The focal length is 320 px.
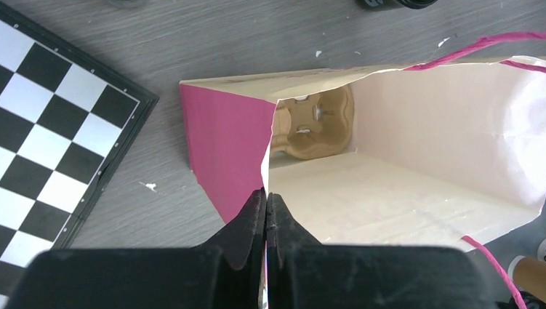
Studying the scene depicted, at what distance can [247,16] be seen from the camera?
0.389 metres

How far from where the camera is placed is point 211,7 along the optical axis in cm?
37.2

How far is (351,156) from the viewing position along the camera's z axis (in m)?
0.412

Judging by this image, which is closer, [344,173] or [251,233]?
[251,233]

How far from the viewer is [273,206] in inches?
4.60

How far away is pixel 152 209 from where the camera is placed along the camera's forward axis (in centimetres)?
38.8

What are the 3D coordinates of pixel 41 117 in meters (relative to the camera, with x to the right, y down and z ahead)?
(-0.232, -0.037, 0.311)

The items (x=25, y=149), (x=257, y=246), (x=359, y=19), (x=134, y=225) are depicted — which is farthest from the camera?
(x=359, y=19)

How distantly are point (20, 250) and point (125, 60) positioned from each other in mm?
231

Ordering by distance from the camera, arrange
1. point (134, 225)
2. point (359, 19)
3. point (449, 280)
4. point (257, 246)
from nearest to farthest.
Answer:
point (449, 280) → point (257, 246) → point (134, 225) → point (359, 19)

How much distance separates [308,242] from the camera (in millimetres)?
85

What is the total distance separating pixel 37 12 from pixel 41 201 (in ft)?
0.628

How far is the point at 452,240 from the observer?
0.218m

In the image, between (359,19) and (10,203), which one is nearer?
(10,203)

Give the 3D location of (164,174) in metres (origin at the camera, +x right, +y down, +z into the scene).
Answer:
(-0.134, 0.024, 0.386)

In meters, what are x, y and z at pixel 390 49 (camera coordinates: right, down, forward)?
(0.178, -0.159, 0.477)

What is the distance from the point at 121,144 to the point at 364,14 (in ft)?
1.207

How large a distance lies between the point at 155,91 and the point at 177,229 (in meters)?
0.175

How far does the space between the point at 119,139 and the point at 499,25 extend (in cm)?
63.9

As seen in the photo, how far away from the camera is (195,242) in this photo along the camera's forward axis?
41.6 centimetres

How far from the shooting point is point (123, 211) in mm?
375

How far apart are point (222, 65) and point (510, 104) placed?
29.5 cm

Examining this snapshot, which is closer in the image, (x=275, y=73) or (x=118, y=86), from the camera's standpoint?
(x=118, y=86)
